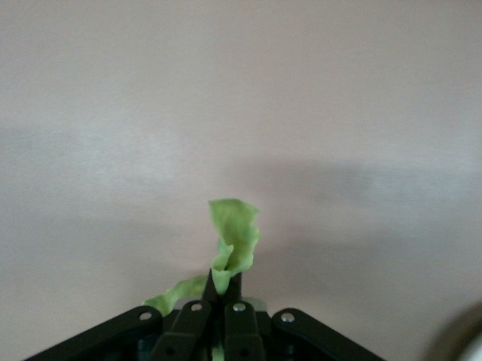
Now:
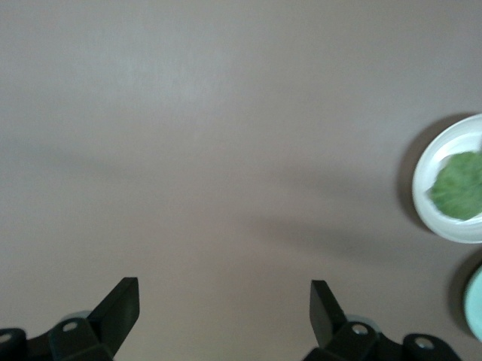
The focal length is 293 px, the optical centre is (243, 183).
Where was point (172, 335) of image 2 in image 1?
out of view
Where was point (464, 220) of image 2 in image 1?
out of view
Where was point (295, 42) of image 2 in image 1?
[207, 225]
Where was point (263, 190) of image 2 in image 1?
out of view
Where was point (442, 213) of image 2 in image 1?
out of view
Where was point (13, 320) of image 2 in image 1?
out of view
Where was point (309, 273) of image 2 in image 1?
out of view
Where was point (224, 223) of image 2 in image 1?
out of view
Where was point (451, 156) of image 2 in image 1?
out of view
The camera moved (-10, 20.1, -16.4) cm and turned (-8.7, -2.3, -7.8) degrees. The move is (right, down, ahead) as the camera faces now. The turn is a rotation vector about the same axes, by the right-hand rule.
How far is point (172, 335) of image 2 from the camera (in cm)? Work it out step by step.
Same point in image 1: out of view, so can't triangulate
Depth by eye: about 54.1 cm
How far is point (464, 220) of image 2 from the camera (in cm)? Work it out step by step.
Same point in image 1: out of view, so can't triangulate
Depth by eye: about 45.7 cm
